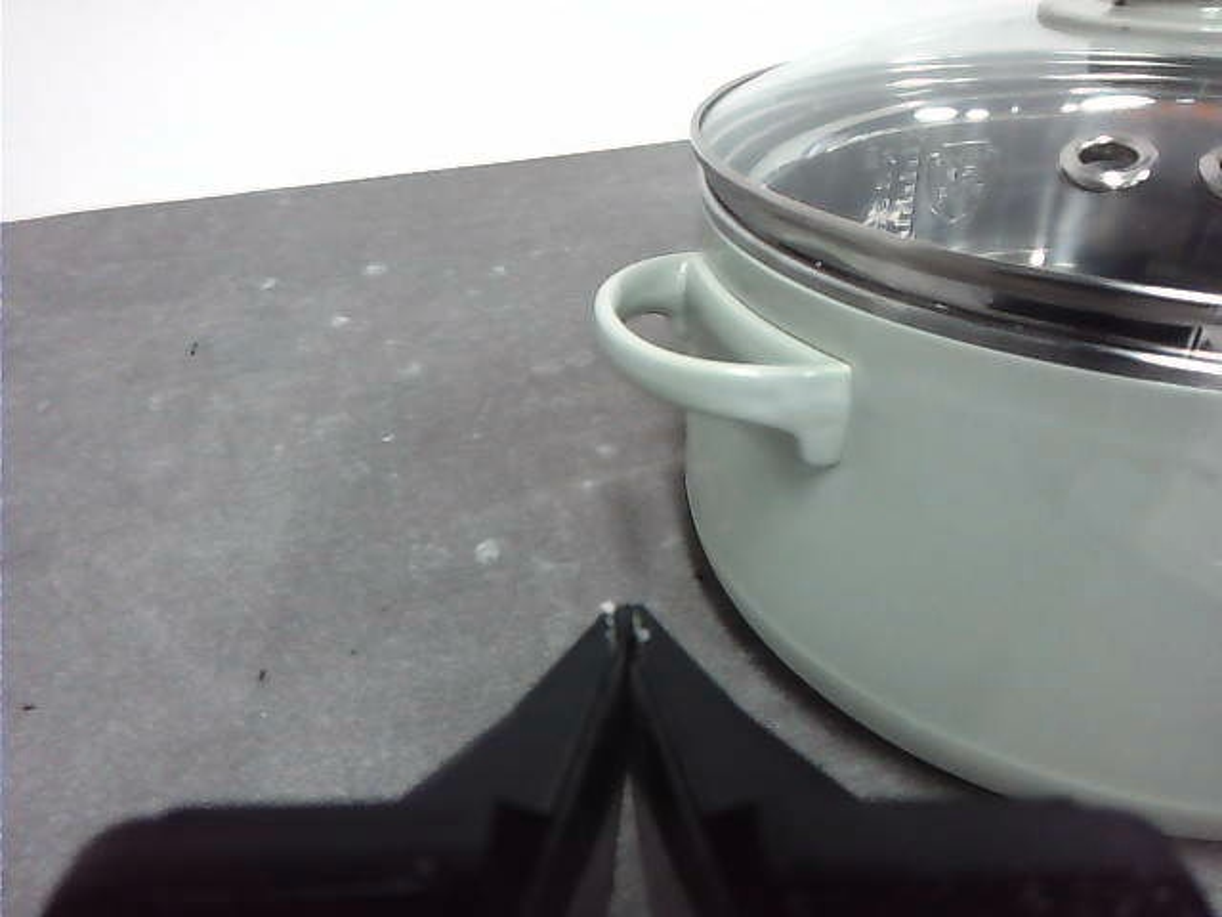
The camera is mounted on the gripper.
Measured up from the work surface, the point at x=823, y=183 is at 11.4 cm.
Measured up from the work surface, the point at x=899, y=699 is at 3.7 cm.
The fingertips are 11.6 cm off the work surface.
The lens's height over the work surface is 21.5 cm.
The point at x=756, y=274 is 13.2 cm above the work surface.
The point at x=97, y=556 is 0.0 cm above the work surface.
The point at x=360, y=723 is 0.0 cm above the work surface.
